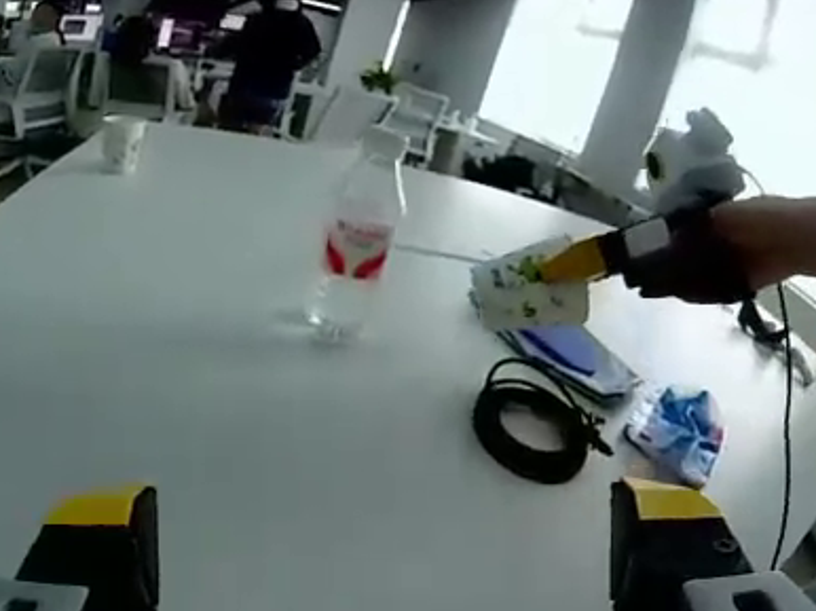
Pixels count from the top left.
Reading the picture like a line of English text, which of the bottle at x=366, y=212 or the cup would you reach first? the cup
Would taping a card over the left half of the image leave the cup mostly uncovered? no
